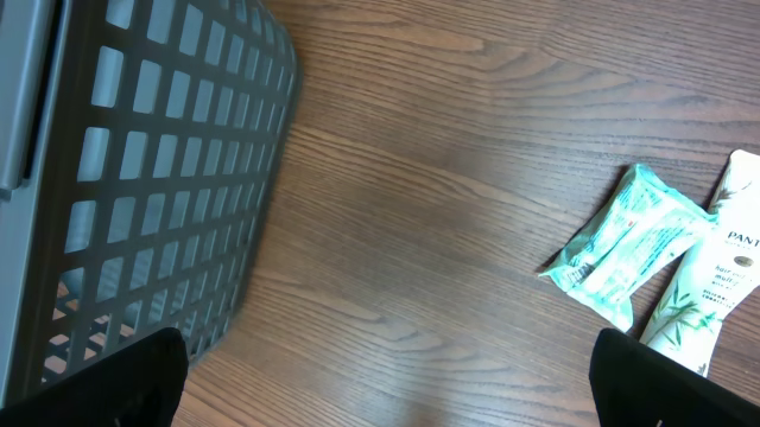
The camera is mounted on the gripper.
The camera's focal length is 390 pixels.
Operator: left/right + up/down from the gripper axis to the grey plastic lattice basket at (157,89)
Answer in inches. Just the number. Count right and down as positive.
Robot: -4.6, -1.7
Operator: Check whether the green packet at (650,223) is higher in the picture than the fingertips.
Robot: yes
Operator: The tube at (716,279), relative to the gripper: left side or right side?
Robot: right
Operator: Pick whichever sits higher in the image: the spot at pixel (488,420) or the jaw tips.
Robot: the jaw tips
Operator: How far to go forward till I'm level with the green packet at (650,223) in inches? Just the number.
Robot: 7.9
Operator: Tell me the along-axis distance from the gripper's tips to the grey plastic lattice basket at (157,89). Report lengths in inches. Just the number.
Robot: 5.4
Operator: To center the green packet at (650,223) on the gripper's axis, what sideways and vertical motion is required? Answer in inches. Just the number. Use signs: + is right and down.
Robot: 8.5, 2.7
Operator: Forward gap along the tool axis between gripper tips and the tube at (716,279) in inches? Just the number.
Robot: 6.7
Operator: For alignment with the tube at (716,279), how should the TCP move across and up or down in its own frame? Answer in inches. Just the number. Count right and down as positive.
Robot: 10.1, 3.9
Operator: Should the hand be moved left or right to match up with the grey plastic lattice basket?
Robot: left
